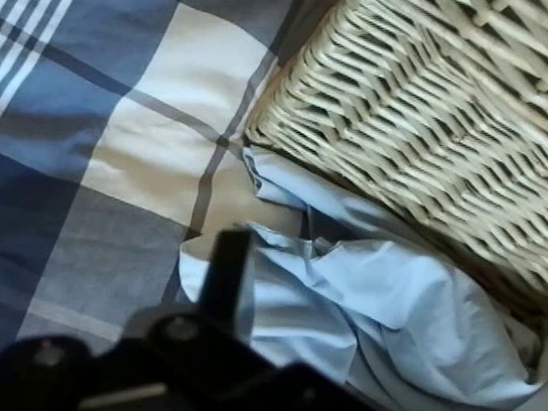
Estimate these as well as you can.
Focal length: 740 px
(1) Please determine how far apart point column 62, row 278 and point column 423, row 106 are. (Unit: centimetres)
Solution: Somewhere around 24 cm.
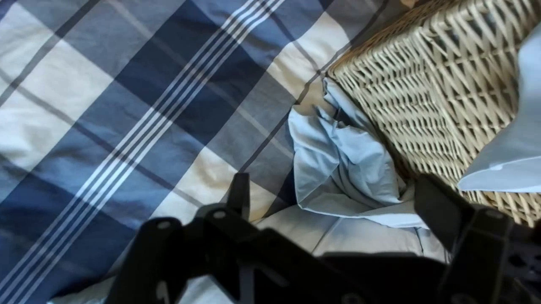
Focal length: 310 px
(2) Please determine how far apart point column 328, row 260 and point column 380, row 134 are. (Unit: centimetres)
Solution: Somewhere around 50 cm.
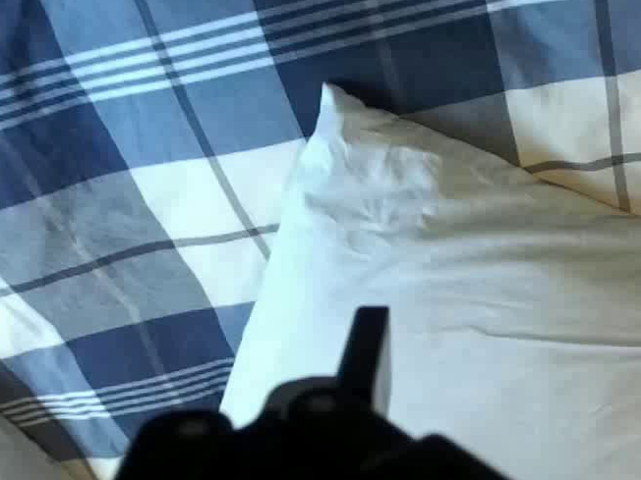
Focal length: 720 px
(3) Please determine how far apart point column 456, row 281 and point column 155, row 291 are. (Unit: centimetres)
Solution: Somewhere around 28 cm.
